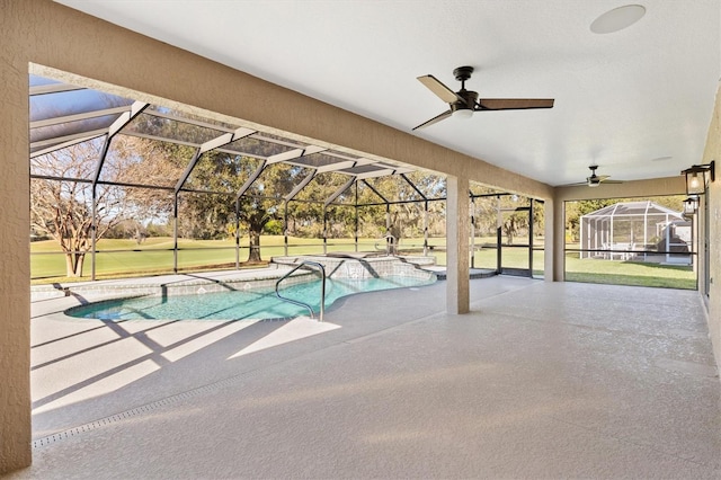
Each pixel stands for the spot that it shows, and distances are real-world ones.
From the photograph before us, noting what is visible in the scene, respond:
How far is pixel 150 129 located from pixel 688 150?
9.31 meters

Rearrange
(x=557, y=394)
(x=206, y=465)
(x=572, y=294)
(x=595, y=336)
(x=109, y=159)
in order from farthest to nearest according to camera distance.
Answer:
(x=109, y=159), (x=572, y=294), (x=595, y=336), (x=557, y=394), (x=206, y=465)

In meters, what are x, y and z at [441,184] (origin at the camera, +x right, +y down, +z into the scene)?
(3.07, -2.12, 14.15)

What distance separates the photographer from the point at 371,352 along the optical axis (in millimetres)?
3982

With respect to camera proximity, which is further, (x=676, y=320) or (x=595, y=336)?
(x=676, y=320)

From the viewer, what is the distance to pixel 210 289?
864cm

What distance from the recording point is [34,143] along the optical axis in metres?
7.13

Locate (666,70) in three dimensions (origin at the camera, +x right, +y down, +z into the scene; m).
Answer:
(2.47, -1.37, 3.01)

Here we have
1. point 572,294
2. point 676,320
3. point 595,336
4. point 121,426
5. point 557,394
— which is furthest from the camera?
point 572,294

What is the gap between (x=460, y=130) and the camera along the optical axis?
468 cm

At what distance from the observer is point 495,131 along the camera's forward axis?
15.5 feet

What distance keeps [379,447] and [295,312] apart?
4734mm

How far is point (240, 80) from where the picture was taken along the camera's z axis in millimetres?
3061

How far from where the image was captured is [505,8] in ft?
7.21

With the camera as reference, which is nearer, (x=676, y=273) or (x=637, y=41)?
(x=637, y=41)

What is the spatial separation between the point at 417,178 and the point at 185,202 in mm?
8098

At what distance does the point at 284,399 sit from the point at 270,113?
7.85ft

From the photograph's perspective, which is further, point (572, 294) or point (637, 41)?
point (572, 294)

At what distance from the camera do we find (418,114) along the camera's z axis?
13.6 feet

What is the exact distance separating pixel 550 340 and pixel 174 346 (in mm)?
4327

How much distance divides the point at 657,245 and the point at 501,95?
1353 cm

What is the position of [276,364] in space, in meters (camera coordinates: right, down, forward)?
(-0.81, 1.21, 3.60)

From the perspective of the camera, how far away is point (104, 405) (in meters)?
2.75
